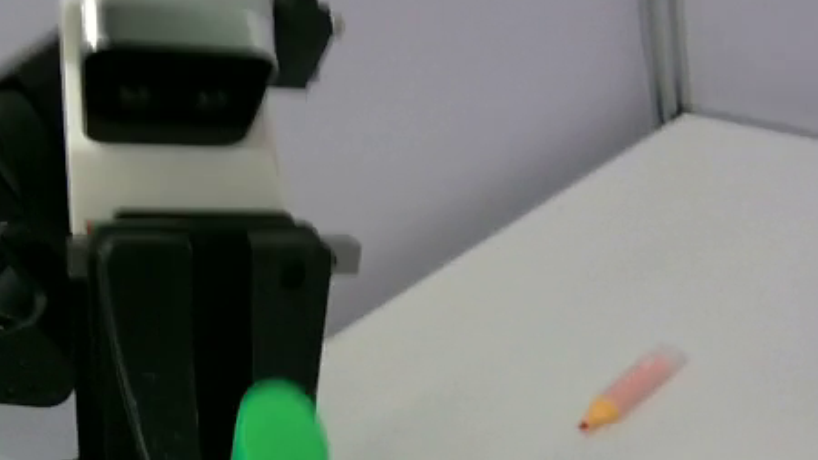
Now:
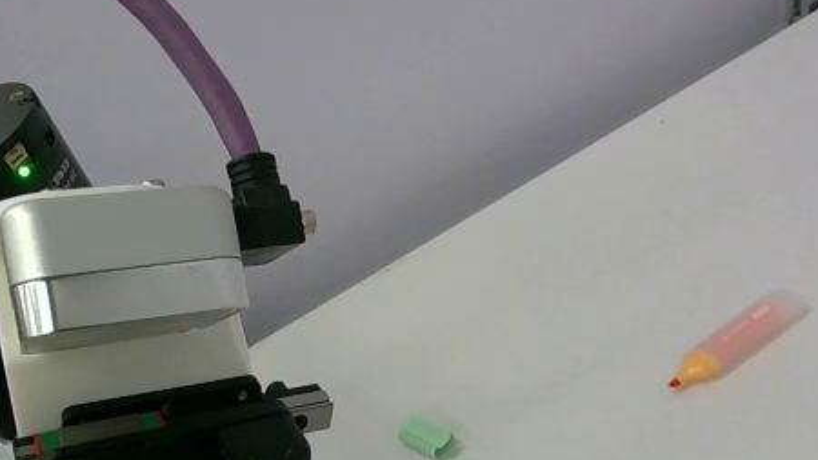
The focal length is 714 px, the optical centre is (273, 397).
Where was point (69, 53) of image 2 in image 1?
hidden
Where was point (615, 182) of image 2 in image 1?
[524, 259]
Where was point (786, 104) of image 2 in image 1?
[657, 193]
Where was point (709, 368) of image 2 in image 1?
[611, 411]
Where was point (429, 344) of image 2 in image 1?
[371, 404]
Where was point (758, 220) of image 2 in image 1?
[643, 288]
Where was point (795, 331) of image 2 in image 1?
[677, 378]
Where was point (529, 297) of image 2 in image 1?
[457, 359]
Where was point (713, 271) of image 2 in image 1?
[609, 331]
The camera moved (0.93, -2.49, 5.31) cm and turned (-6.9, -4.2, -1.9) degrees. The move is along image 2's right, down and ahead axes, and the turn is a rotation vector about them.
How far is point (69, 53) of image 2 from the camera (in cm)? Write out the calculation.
In image 1: hidden, so can't triangulate
Estimated depth ≈ 57.1 cm
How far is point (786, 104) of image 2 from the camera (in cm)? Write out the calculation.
In image 1: (657, 193)
Lens distortion: small
With the camera's turn undone = (657, 193) rotated by (6.9, 4.2, 1.9) degrees = (755, 100)
Parallax in x = 755 − 786 = -31 px
Pixels from centre = 755 − 273 = 482 px
Depth = (focal length × move right − pixels from centre × move ahead) ÷ parallax = (714 × 0.93 − 482 × 5.31) ÷ (-31) = (664.02 − 2559.42) ÷ (-31) = -1895.4 ÷ (-31) = 61.1 cm
